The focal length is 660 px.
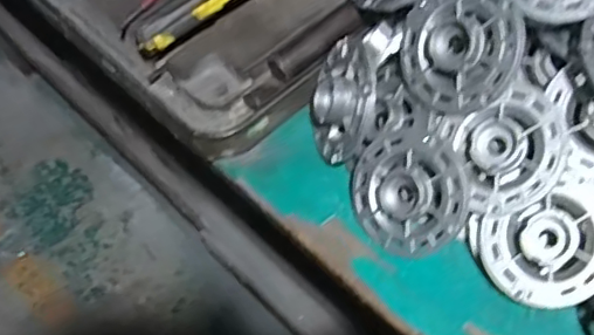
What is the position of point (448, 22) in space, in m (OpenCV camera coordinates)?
(0.127, -0.119, 0.548)

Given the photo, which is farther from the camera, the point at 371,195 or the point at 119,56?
the point at 119,56

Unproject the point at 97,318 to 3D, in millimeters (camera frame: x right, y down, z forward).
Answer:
(-378, 293, 1318)

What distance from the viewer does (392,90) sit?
0.628 metres

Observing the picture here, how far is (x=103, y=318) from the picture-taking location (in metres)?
1.317

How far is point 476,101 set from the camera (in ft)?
1.784

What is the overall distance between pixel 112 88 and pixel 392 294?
33.97 inches

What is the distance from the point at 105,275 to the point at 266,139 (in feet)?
2.691

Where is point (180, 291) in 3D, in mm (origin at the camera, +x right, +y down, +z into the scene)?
(-223, 245, 1326)

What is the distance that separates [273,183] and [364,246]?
110 millimetres

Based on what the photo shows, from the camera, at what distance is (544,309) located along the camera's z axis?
53.2 centimetres

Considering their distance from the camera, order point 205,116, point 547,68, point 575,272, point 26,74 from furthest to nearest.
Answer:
point 26,74
point 205,116
point 547,68
point 575,272

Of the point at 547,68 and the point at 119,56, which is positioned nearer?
the point at 547,68

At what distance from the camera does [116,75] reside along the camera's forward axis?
0.683 metres

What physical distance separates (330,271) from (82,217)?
97.2 centimetres

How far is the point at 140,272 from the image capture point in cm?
135.9

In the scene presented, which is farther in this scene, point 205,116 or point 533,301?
point 205,116

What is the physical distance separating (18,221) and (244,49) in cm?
98.1

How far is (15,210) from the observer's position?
146.2 centimetres

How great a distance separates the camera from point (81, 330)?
1307mm

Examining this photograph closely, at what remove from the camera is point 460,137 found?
1.835ft

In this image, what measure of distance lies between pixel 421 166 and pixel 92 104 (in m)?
0.877

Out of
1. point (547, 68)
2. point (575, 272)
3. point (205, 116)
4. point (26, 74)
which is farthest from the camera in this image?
point (26, 74)
